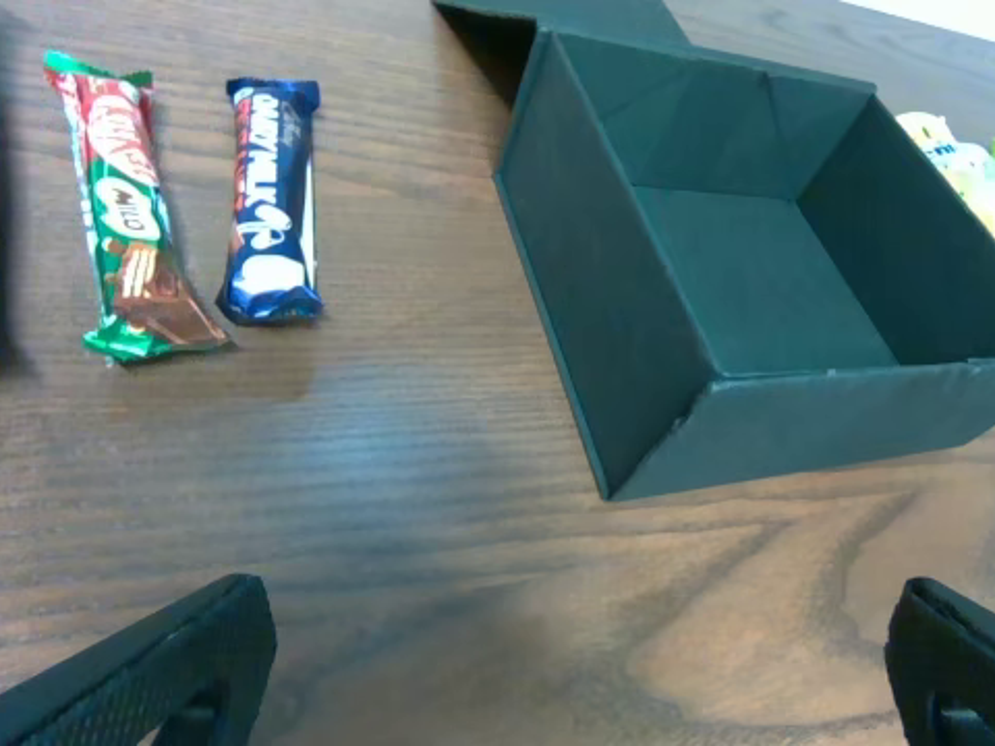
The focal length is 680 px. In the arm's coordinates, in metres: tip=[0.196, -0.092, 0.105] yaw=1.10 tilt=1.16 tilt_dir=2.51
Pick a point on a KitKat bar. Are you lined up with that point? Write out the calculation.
KitKat bar: pixel (152, 324)
Where the gripper would land if lowered vertically: below the picture
Gap right in the picture: about -0.103 m
Gap up in the picture: about 0.107 m
Picture right, in the arm's axes = (cos(yaw), sin(yaw)) = (cos(1.10), sin(1.10)) = (0.454, 0.891)
Picture up, in the arm's axes = (-sin(yaw), cos(yaw)) = (-0.891, 0.454)
Move = gap right * picture right + gap up * picture up = -0.103 * (0.454, 0.891) + 0.107 * (-0.891, 0.454) = (-0.142, -0.043) m
New position = tip + move = (0.196, -0.092) + (-0.142, -0.043) = (0.054, -0.135) m
Distance to move = sqrt((-0.142)^2 + (-0.043)^2) = 0.148 m
Lined up (within 0.02 m)? 0.148 >= 0.02, so no
